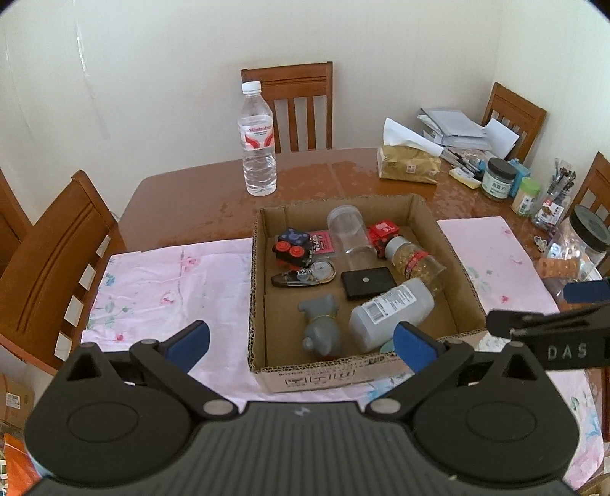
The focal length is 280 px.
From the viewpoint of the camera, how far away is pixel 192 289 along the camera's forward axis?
393 mm

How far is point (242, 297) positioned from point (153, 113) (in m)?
1.160

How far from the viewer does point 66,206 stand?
0.418 meters

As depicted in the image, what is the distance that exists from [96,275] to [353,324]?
0.455 meters

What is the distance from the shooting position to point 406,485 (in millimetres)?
35

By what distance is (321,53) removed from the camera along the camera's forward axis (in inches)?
38.96

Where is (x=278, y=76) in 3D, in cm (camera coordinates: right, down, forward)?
(-9.4, -74.9, 101.2)

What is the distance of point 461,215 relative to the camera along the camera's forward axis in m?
0.488

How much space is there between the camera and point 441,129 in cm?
104.2

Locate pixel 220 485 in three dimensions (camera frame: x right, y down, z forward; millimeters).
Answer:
(-14, 40, 36)

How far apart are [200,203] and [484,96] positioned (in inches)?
62.27

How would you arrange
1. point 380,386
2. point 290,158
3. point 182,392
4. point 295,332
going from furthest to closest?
point 290,158 → point 295,332 → point 380,386 → point 182,392

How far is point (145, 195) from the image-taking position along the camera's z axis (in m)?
0.590

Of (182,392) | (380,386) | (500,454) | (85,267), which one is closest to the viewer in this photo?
(500,454)

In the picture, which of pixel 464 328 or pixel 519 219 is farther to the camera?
pixel 519 219

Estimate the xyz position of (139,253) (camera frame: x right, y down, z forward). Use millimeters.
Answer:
(-289, -5, 448)

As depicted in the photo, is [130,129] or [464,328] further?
[130,129]

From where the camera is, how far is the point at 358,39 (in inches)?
37.34

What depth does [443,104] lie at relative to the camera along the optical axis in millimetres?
1201

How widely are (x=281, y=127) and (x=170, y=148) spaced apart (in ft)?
1.813

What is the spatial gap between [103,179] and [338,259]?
1.471 m

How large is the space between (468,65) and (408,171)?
1.129m
